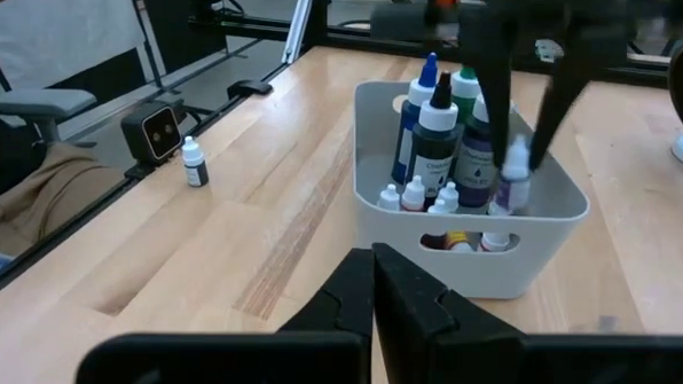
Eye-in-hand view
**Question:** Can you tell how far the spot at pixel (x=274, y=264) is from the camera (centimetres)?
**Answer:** 27.8 centimetres.

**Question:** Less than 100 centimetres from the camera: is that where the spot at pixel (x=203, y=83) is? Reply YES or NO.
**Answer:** NO.

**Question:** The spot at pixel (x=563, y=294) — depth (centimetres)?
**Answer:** 26.2 centimetres.

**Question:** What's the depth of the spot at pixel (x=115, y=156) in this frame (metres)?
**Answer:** 1.850 metres.

